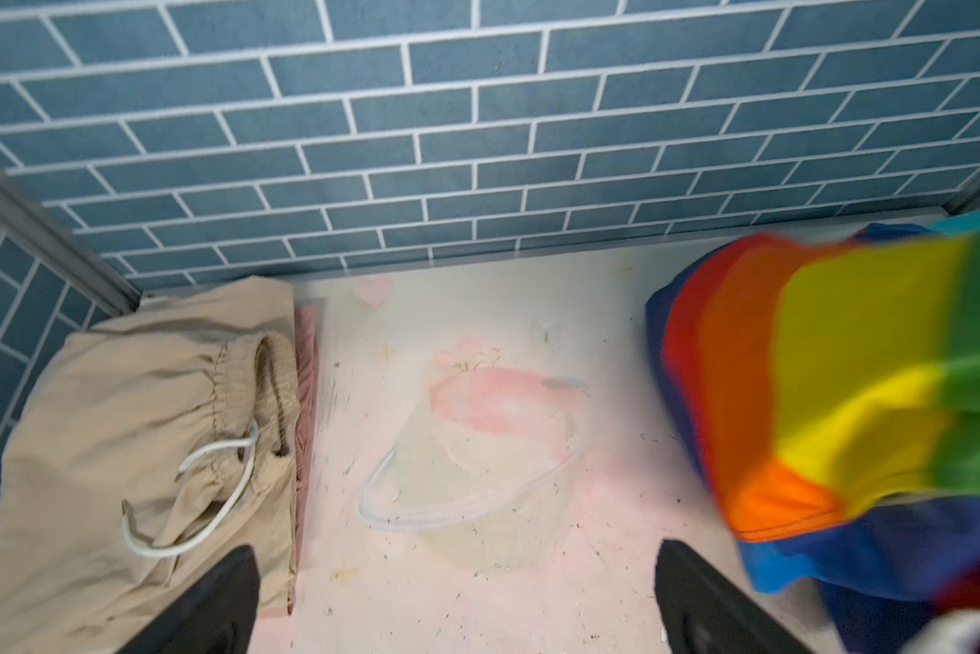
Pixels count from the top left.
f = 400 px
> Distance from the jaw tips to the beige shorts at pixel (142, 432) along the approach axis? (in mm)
220 millimetres
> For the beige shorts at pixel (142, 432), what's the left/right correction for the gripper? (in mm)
left: 273 millimetres
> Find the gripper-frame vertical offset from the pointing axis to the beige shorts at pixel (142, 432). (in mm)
down: 152 millimetres
